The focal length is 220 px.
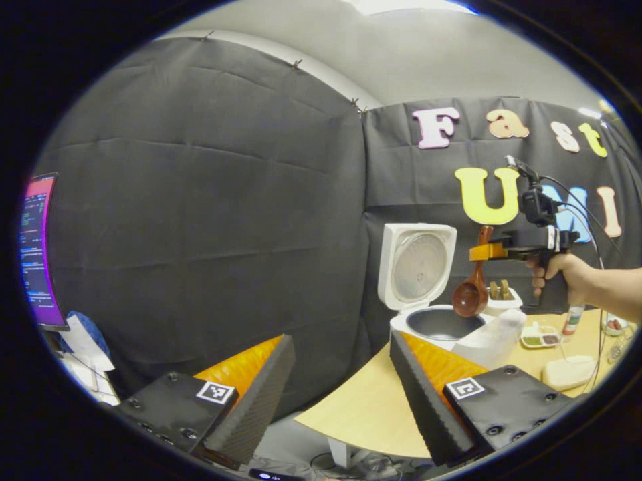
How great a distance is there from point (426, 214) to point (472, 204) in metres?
0.258

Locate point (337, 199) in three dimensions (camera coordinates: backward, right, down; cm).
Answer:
(-108.2, 8.3, -24.2)

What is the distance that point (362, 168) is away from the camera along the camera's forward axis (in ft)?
4.064

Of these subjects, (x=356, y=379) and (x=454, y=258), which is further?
(x=454, y=258)

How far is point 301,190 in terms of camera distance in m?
0.923

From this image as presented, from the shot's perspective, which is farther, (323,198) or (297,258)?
(323,198)

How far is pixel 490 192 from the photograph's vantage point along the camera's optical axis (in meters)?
0.787

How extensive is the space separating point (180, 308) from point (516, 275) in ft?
4.619

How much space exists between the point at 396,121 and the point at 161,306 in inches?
64.19

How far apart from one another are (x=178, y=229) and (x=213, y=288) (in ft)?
0.834

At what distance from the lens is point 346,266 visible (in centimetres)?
111.2

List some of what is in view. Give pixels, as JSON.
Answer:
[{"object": "lit monitor", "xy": [36, 250]}, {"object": "wooden spoon", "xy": [473, 284]}, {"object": "open rice cooker", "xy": [436, 321]}]

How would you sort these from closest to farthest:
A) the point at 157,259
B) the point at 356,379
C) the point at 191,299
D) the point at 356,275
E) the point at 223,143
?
the point at 356,379 < the point at 157,259 < the point at 191,299 < the point at 223,143 < the point at 356,275

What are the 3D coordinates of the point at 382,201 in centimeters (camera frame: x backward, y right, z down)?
(-116.6, 35.1, -25.6)

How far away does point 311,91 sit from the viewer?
944 mm

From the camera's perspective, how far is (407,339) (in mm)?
126

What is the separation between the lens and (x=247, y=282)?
740mm

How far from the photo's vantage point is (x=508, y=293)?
0.486 metres
